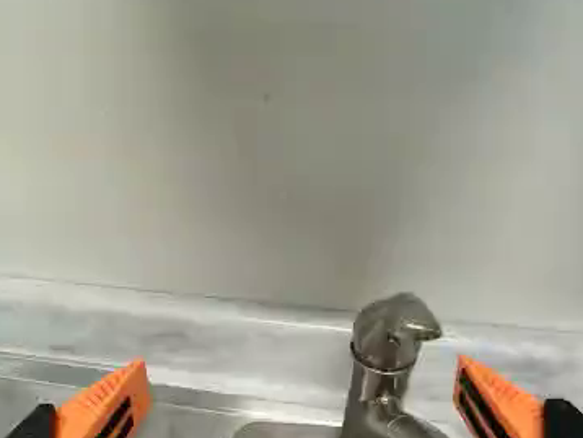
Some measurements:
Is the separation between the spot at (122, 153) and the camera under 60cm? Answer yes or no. Yes
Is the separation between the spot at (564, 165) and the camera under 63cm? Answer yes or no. Yes
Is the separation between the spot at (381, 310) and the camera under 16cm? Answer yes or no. No
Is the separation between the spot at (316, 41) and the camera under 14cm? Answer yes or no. No
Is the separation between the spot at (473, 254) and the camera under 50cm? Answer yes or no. Yes
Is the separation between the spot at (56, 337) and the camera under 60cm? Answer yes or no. Yes
